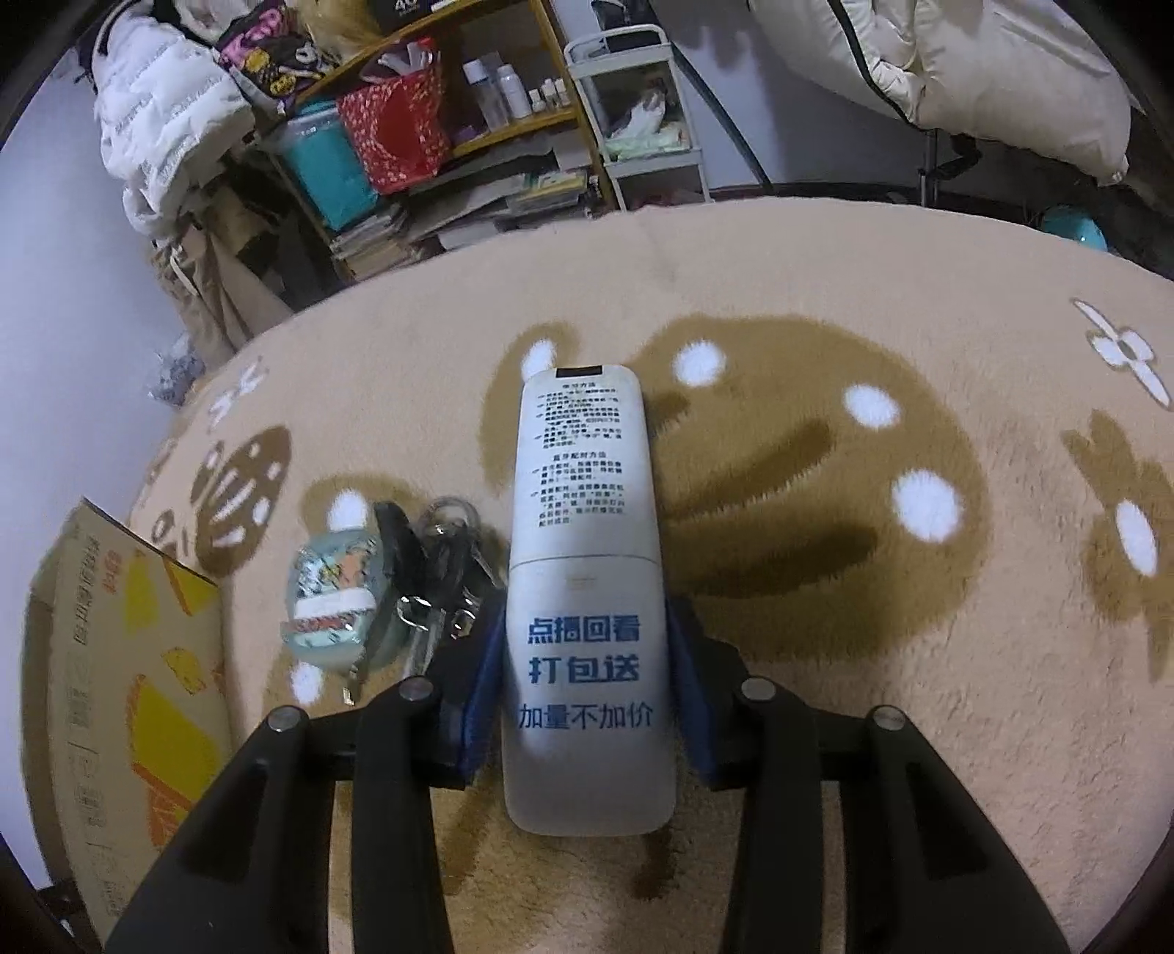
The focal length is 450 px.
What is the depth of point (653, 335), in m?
0.192
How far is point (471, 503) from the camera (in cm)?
17.5
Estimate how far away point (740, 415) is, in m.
0.156
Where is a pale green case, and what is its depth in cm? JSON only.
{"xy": [334, 596], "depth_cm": 14.7}
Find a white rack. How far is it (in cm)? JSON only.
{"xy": [645, 125], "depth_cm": 65.8}
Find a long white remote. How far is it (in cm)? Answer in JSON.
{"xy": [582, 514], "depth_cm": 11.1}
